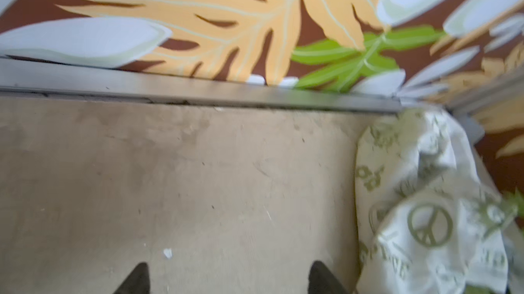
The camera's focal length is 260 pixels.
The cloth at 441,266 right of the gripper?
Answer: Yep
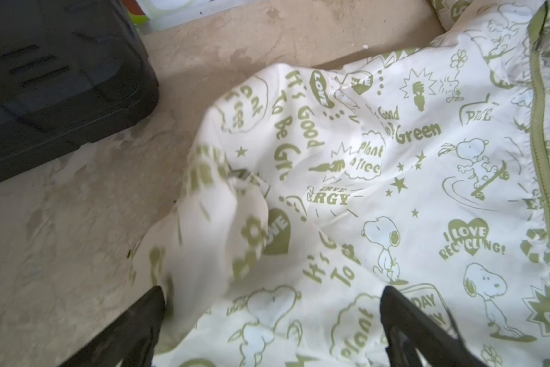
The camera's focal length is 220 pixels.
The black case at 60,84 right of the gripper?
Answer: Nope
